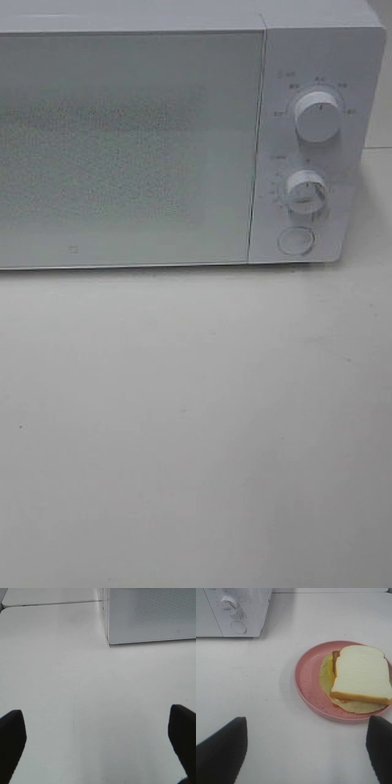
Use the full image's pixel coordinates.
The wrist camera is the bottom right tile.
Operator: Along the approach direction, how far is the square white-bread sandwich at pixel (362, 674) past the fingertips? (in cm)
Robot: About 26 centimeters.
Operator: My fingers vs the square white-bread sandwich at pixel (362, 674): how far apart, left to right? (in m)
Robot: That's 0.11 meters right.
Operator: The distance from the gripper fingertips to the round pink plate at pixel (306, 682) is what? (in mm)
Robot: Estimated at 322 millimeters.
